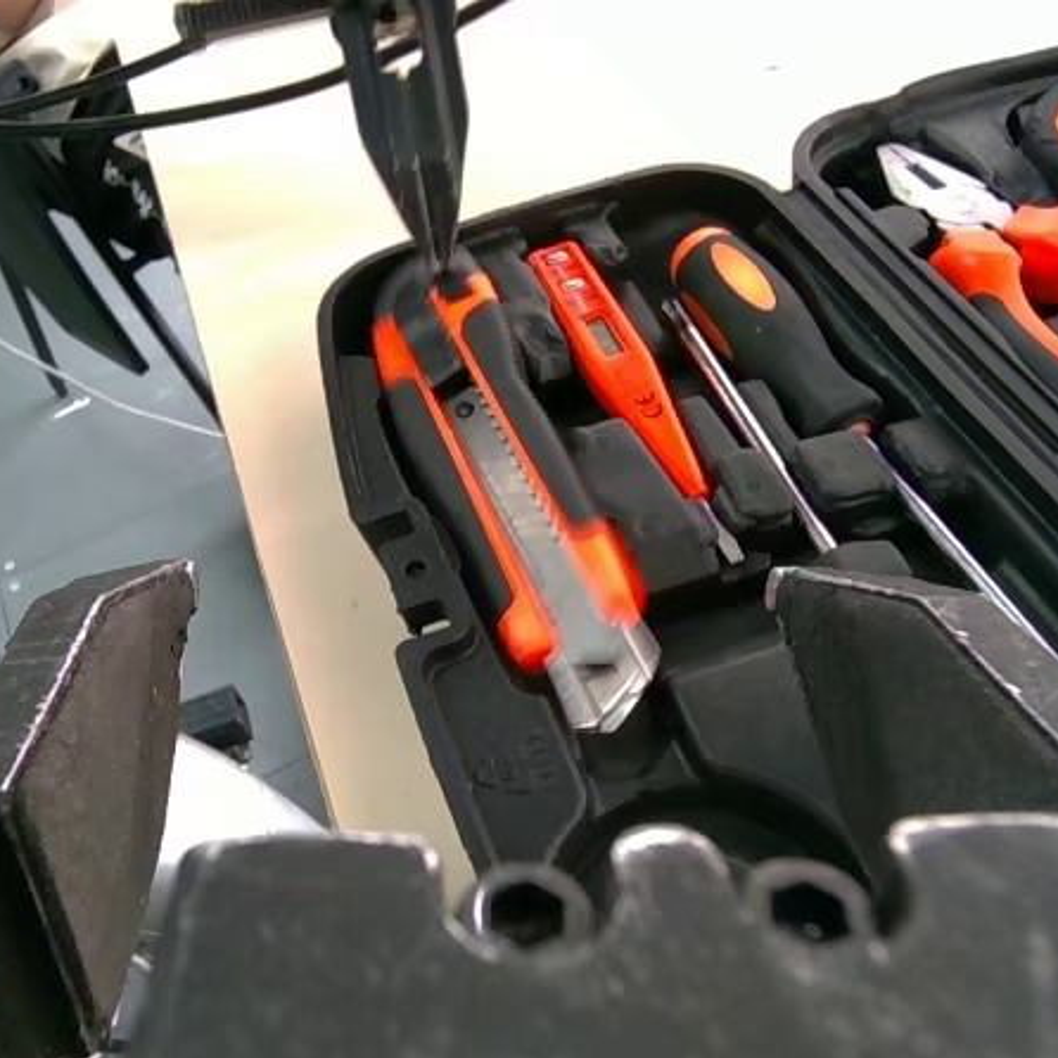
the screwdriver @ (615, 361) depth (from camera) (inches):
9.7
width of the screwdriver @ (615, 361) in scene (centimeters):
1.7
